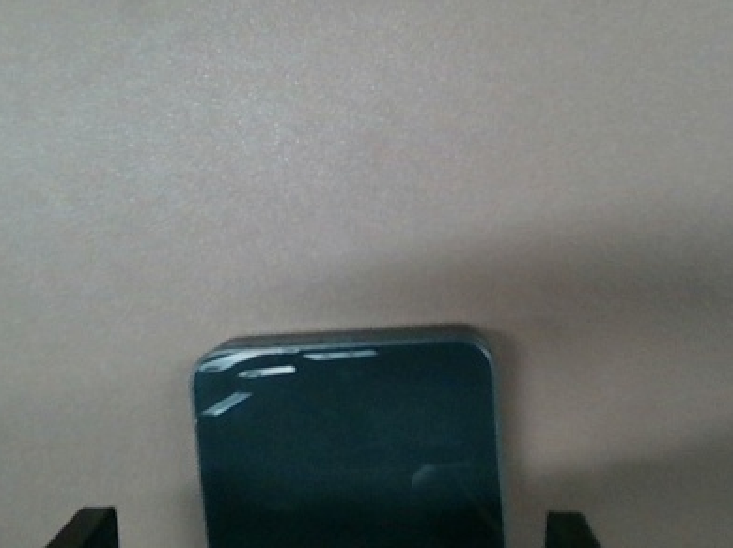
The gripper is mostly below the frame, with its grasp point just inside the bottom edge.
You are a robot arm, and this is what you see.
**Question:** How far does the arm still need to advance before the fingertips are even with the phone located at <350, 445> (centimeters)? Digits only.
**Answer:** 1.2

